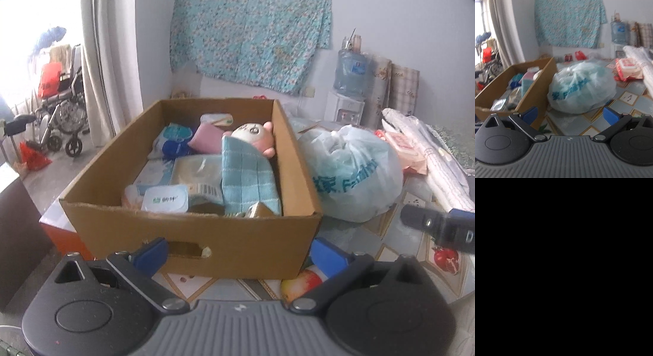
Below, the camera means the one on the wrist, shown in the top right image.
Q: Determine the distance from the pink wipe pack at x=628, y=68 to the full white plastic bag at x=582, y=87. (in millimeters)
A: About 262 mm.
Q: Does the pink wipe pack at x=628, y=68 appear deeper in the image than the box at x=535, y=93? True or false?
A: true
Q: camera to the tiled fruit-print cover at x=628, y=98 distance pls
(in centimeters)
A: Estimated at 30 cm.
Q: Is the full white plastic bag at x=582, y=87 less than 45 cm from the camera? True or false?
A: true
